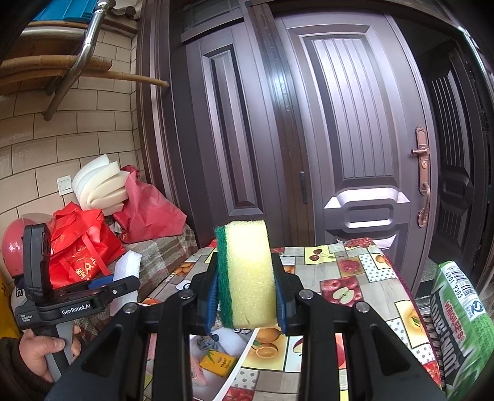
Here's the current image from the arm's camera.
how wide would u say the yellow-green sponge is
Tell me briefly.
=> It's about 0.025 m across.
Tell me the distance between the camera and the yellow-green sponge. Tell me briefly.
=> Estimated at 0.082 m.
